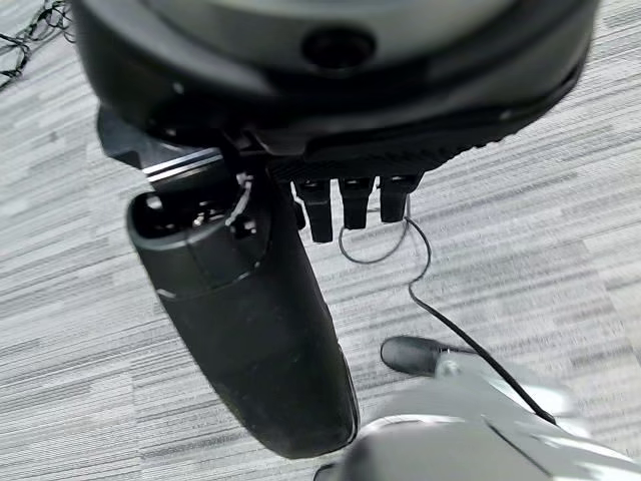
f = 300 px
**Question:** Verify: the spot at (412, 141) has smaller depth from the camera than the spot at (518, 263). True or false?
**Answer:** true

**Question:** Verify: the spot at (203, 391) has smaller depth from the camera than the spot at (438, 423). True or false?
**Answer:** false

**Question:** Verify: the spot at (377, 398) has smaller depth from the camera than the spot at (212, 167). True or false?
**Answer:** false

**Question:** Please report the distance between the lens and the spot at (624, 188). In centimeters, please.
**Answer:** 58.3

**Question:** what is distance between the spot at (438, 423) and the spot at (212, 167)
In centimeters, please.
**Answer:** 21.0

